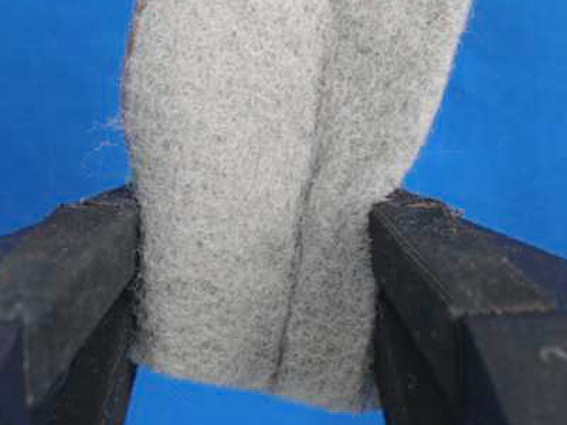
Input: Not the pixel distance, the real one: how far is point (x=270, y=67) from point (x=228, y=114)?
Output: 0.9 cm.
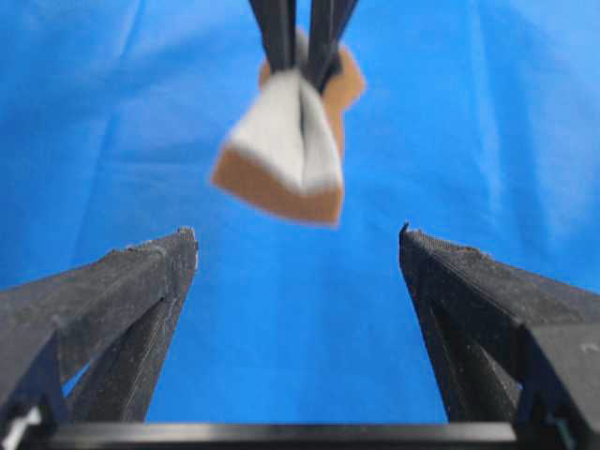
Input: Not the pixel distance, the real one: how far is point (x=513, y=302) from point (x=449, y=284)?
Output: 2.2 cm.
